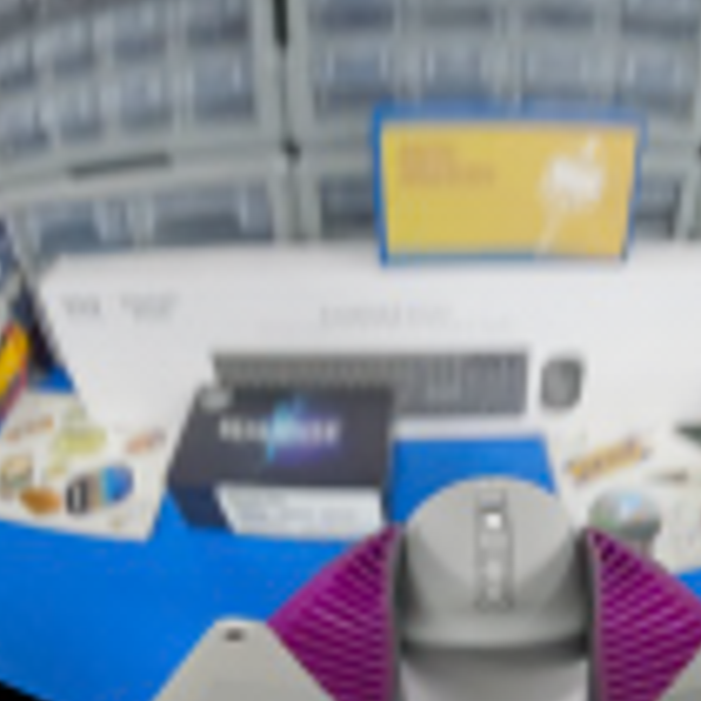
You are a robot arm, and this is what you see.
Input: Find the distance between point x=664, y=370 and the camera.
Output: 36.3 cm
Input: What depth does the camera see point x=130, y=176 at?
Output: 40.7 cm
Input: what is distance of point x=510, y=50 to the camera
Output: 31.5 cm
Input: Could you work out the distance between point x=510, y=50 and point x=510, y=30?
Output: 1.3 cm
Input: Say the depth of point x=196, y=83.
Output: 35.8 cm
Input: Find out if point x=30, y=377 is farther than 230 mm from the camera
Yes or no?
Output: yes
